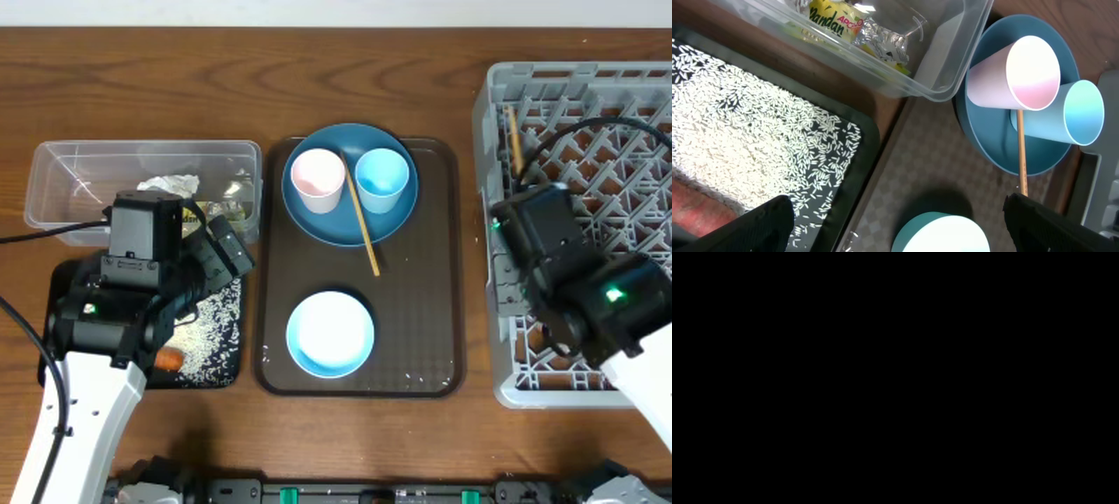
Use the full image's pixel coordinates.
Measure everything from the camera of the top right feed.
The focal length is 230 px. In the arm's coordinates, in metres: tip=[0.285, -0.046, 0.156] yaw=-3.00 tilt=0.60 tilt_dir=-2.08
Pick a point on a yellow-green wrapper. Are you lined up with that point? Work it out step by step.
Yellow-green wrapper: at (836, 25)
Spot straight below the gripper: (838, 158)
Error right in the picture: about -0.006 m
Error up in the picture: about 0.140 m
Picture right, in the arm's axes = (cos(yaw), sin(yaw)) = (cos(-3.00), sin(-3.00)) = (-0.990, -0.141)
Picture up, in the arm's axes = (-sin(yaw), cos(yaw)) = (0.141, -0.990)
Move = error right * picture right + error up * picture up = -0.006 * (-0.990, -0.141) + 0.140 * (0.141, -0.990) = (0.026, -0.138) m
Target = tip + move = (0.285, -0.046) + (0.026, -0.138) = (0.311, -0.184) m
Distance to move = sqrt(0.026^2 + (-0.138)^2) = 0.140 m
Lined up (within 0.02 m)? 0.140 >= 0.02, so no
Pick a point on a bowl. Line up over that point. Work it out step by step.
Bowl: at (944, 234)
Spot straight below the gripper: (838, 158)
Error right in the picture: about 0.106 m
Error up in the picture: about -0.081 m
Picture right, in the arm's axes = (cos(yaw), sin(yaw)) = (cos(-3.00), sin(-3.00)) = (-0.990, -0.141)
Picture up, in the arm's axes = (-sin(yaw), cos(yaw)) = (0.141, -0.990)
Move = error right * picture right + error up * picture up = 0.106 * (-0.990, -0.141) + (-0.081) * (0.141, -0.990) = (-0.116, 0.065) m
Target = tip + move = (0.285, -0.046) + (-0.116, 0.065) = (0.169, 0.019) m
Distance to move = sqrt((-0.116)^2 + 0.065^2) = 0.133 m
Lined up before moving (within 0.02 m)? 0.133 >= 0.02, so no
